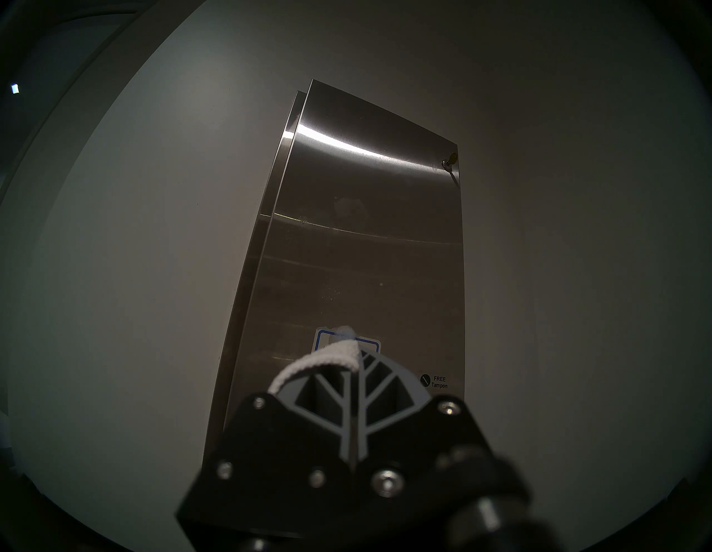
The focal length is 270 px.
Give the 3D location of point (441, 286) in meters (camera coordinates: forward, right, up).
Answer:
(0.400, 0.129, -0.014)

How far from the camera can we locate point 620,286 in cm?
44.4

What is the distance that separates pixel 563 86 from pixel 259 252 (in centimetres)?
84.9

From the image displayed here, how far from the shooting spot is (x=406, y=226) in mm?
406

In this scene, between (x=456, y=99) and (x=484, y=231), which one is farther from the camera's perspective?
(x=456, y=99)

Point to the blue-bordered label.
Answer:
(370, 344)

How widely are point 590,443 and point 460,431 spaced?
67.0cm

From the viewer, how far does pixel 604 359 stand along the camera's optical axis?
45.0cm

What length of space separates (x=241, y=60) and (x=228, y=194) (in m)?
0.300

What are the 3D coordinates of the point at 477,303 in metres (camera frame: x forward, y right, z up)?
(0.499, 0.231, -0.050)

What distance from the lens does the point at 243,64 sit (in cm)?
43.9

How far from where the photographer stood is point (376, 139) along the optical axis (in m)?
0.431

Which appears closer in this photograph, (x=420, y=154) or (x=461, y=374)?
(x=461, y=374)

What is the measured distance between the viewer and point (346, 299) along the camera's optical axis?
336mm

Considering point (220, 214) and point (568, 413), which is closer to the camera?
point (220, 214)

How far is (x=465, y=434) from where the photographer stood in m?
0.066

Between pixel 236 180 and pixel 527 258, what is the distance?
2.063ft

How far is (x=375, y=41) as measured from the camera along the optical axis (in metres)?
0.618
